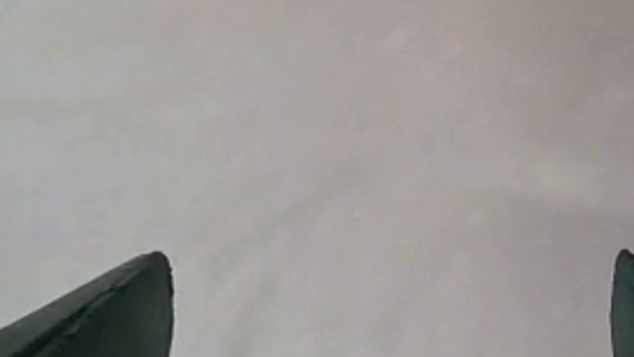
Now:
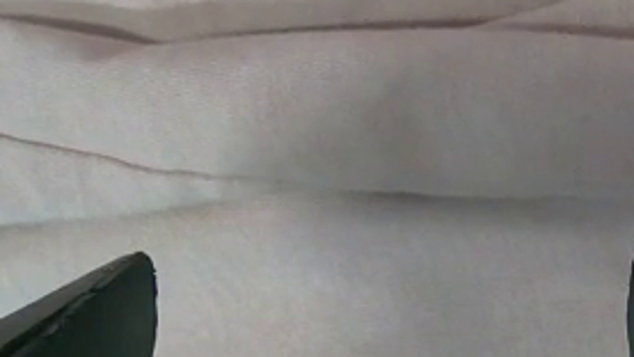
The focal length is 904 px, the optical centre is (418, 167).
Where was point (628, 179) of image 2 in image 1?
out of view
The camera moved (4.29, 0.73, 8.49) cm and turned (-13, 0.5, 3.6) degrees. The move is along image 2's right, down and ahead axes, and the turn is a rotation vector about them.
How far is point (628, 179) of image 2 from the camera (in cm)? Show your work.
In image 1: out of view, so can't triangulate
Depth by eye ~ 14.8 cm
